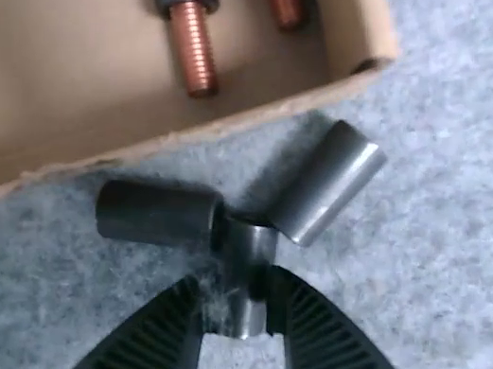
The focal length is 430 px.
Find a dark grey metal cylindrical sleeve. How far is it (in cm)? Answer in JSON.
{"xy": [345, 160], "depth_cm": 11.1}
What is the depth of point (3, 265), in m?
0.142
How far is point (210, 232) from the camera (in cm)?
11.7
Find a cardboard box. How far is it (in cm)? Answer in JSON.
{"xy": [61, 79], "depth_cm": 13.0}
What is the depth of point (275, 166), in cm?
12.9
